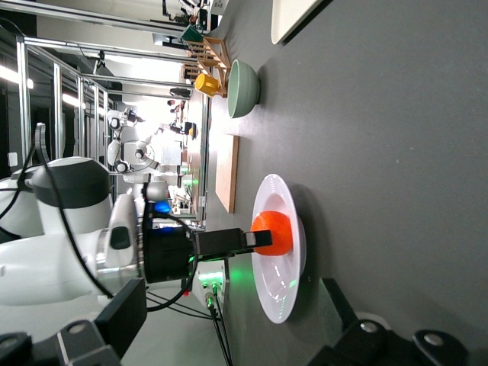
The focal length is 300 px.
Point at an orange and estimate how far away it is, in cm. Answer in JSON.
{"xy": [274, 232], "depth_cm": 41.0}
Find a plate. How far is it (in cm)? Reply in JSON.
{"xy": [278, 301], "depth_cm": 42.9}
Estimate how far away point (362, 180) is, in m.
0.293
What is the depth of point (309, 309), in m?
0.389
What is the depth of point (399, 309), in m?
0.240
